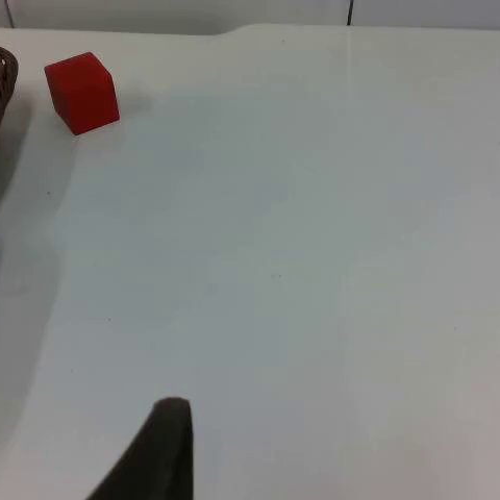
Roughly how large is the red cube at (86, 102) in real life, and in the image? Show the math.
True span ≈ 6.8 cm
Edge pixels: (71, 57), (95, 128)
Span in pixels = sqrt((95 - 71)^2 + (128 - 57)^2) = 75 px
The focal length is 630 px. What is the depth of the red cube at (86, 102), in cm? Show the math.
Distance = focal length * true span / span in pixels = 630 * 6.8 / 75 = 57.1 cm
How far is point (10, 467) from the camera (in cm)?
39.8
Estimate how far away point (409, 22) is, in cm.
72.9
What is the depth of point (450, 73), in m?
0.666
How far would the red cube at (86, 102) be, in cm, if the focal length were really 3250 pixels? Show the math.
Distance = focal length * true span / span in pixels = 3250 * 6.8 / 75 = 294.7 cm
